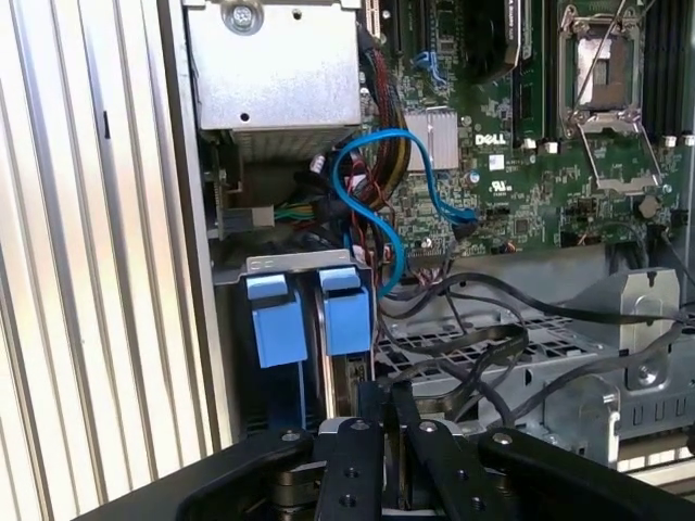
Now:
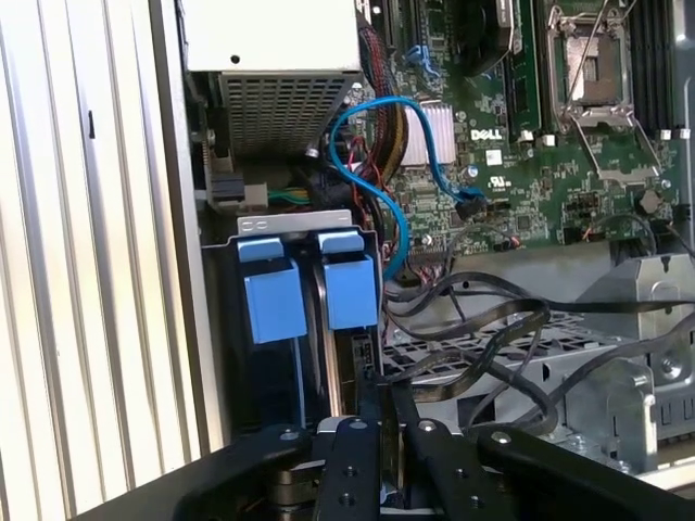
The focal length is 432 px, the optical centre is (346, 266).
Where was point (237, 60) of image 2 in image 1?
[246, 118]
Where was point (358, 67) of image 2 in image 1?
[360, 120]
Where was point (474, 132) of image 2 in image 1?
[478, 137]
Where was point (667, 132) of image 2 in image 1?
[672, 139]
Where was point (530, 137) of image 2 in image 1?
[533, 145]
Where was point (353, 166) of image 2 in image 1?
[355, 182]
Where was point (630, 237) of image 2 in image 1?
[626, 240]
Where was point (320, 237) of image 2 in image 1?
[321, 273]
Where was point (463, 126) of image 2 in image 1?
[467, 131]
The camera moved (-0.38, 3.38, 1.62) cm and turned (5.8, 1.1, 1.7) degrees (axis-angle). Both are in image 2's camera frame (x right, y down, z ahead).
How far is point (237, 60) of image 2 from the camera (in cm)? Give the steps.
In image 1: (246, 118)
Lens distortion: small
Without the rotation = (246, 118) rotated by (-5.8, -1.1, -1.7) degrees = (237, 168)
Parallax in y = 168 − 60 = 108 px
Pixels from centre = 168 − 266 = -98 px
Depth = (focal length × move down − pixels from centre × move ahead) / parallax = (432 × 3.38 − (-98) × 1.62) / 108 = (1460.16 − (-158.76)) / 108 = 1618.92 / 108 = 15.0 cm
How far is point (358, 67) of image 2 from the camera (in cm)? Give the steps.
In image 1: (360, 120)
Lens distortion: small
Without the rotation = (360, 120) rotated by (-5.8, -1.1, -1.7) degrees = (348, 167)
Parallax in y = 167 − 67 = 100 px
Pixels from centre = 167 − 266 = -99 px
Depth = (focal length × move down − pixels from centre × move ahead) / parallax = (432 × 3.38 − (-99) × 1.62) / 100 = (1460.16 − (-160.38)) / 100 = 1620.54 / 100 = 16.2 cm
